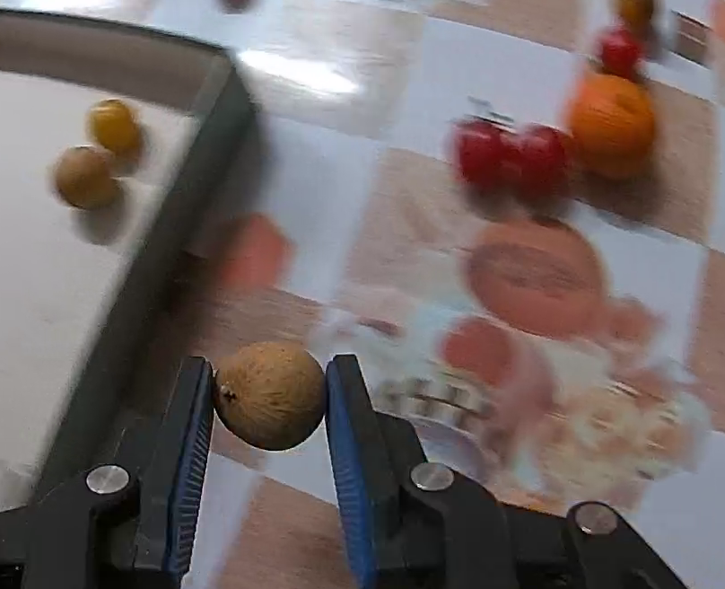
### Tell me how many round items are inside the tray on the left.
There are two round items in the tray.

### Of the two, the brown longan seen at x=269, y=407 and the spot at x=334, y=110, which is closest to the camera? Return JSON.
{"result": "brown longan seen at x=269, y=407"}

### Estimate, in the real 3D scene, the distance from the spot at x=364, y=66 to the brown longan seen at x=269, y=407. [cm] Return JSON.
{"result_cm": 15.4}

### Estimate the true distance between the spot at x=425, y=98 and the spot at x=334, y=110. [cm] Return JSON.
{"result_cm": 3.7}

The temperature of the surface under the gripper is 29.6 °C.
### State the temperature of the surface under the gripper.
The surface temperature is 29.6 °C.

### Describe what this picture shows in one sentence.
A gripper holds a small round brown fruit above a checked, printed surface, with a shallow tray on the left and other small fruits nearby.

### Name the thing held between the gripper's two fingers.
It is a small, round, brown fruit that looks like a longan.

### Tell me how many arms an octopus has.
An octopus has eight arms.

